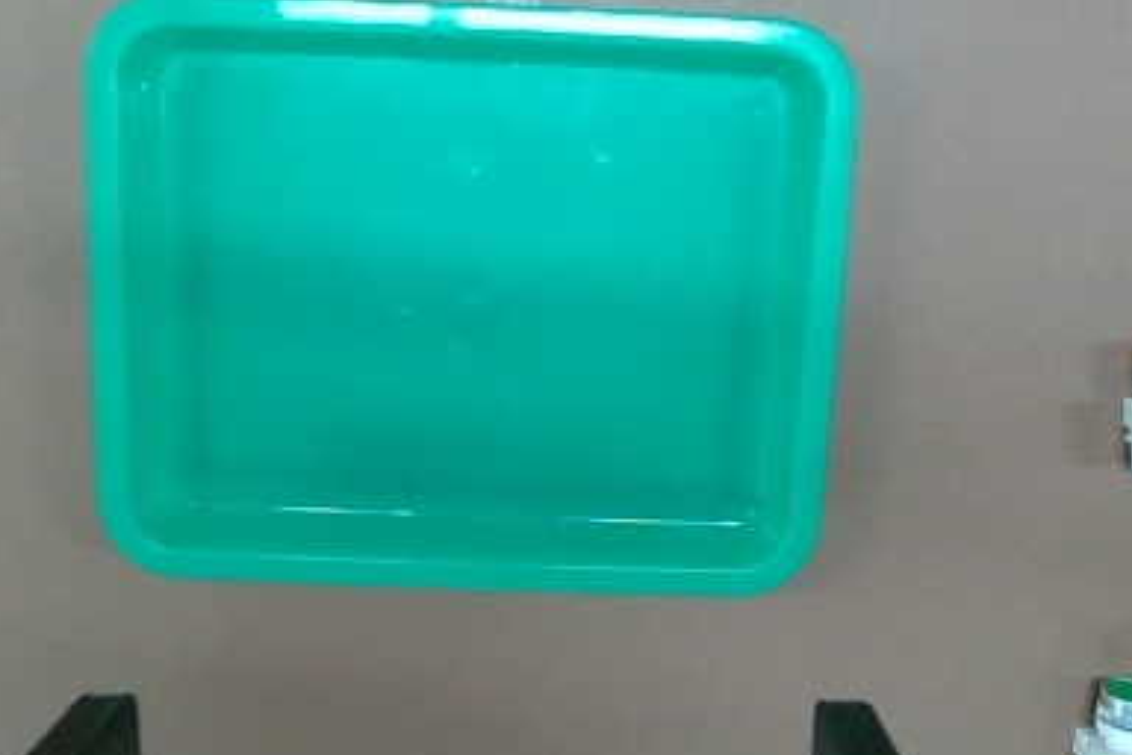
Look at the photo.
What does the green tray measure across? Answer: 33.1 centimetres
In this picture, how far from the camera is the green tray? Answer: 53.5 centimetres
